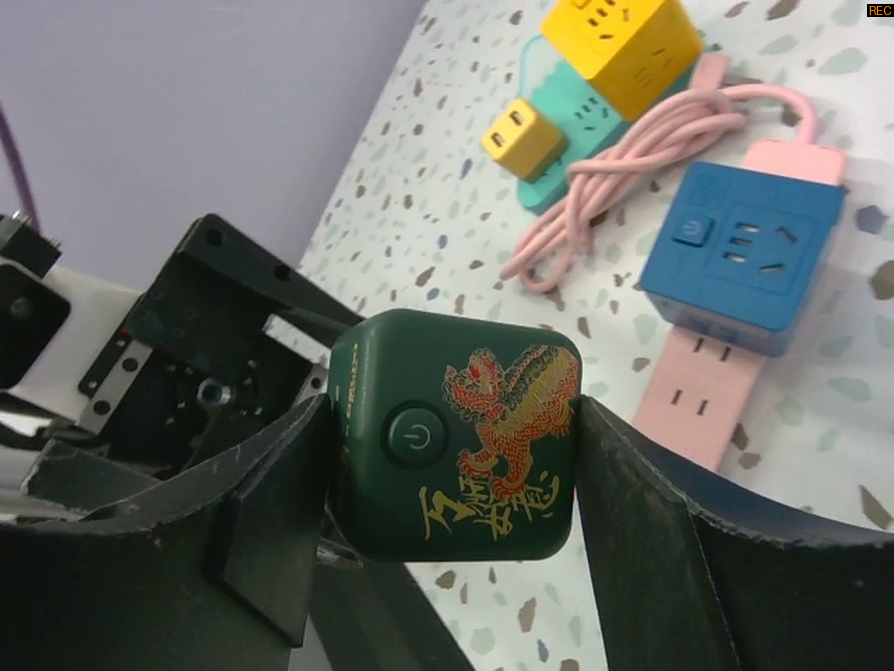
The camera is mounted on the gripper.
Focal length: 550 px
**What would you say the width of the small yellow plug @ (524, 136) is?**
Around 48 mm

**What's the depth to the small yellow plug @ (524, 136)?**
Around 350 mm

